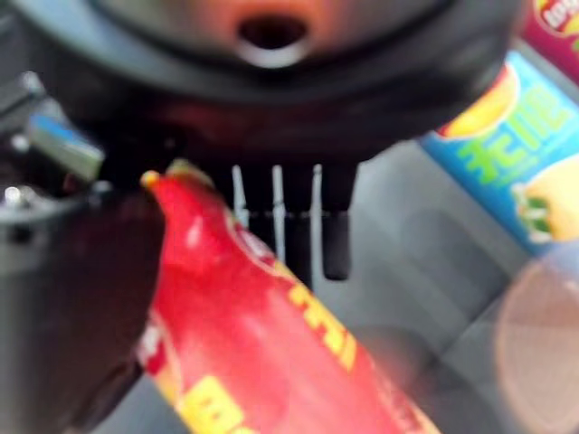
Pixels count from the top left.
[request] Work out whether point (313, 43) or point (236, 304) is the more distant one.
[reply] Point (236, 304)
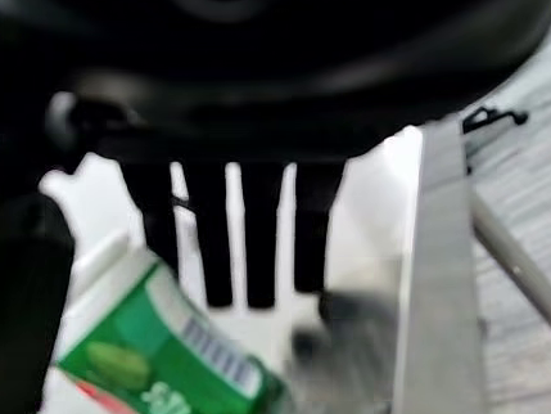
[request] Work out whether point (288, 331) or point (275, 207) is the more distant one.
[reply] Point (288, 331)
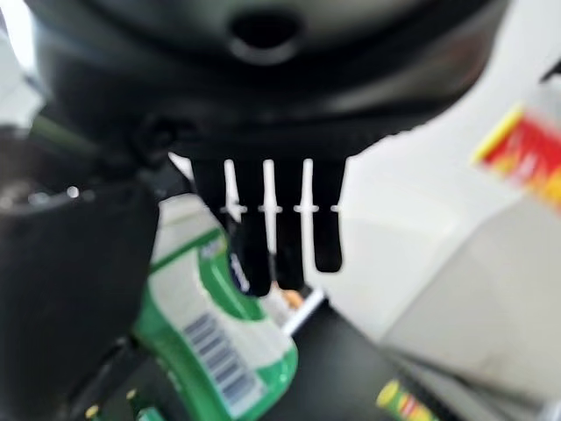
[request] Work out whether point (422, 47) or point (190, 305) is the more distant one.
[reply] Point (190, 305)
